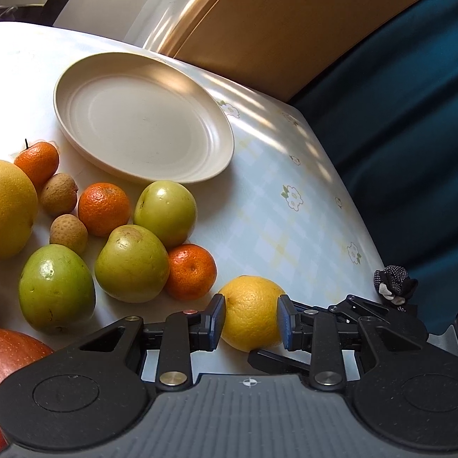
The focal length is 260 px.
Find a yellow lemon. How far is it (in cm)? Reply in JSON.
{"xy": [249, 309], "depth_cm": 15.6}
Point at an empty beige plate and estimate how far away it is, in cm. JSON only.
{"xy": [142, 117], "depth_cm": 22.8}
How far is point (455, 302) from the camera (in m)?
0.421
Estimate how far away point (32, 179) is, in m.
0.118
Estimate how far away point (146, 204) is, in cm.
15.9
